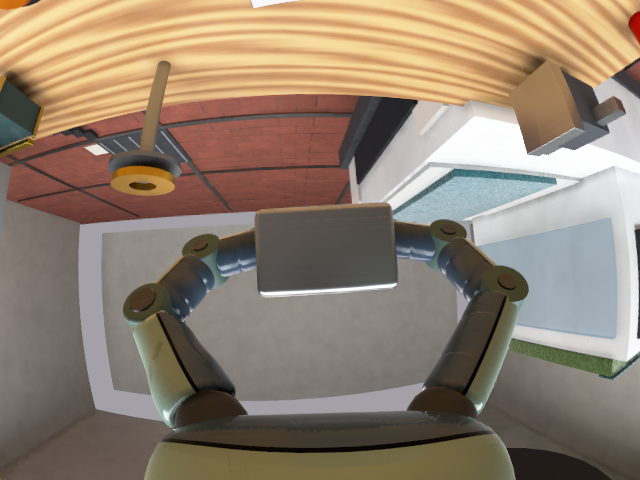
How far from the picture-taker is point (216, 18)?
13.87 inches

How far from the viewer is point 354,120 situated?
1626 millimetres

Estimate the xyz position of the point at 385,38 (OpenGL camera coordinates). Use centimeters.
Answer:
(11.9, 36.6, -42.9)

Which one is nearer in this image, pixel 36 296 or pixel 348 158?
pixel 348 158

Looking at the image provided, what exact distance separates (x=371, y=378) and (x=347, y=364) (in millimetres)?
753

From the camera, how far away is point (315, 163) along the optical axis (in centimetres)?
335.5

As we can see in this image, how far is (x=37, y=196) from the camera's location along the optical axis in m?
2.971

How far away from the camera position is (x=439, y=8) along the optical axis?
1.119ft

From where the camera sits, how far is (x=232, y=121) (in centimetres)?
223.9

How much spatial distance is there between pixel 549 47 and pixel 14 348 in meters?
6.440

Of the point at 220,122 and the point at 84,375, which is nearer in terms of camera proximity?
the point at 220,122

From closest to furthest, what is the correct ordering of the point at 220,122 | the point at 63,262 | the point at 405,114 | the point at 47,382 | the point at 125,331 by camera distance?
1. the point at 405,114
2. the point at 220,122
3. the point at 47,382
4. the point at 63,262
5. the point at 125,331

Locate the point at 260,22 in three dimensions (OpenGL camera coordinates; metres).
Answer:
(-0.098, 0.359, -0.378)

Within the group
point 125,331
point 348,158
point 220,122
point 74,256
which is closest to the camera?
point 348,158

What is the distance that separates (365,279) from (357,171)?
1.818 metres

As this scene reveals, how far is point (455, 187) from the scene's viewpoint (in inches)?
42.03

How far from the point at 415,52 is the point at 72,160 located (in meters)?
3.493

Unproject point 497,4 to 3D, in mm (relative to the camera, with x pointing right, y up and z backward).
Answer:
(295, 391, -303)

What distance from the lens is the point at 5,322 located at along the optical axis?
2.565 m

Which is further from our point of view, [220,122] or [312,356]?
[312,356]

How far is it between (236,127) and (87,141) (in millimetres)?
1500

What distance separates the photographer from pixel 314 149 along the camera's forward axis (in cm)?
295.8

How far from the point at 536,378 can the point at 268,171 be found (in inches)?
210.85
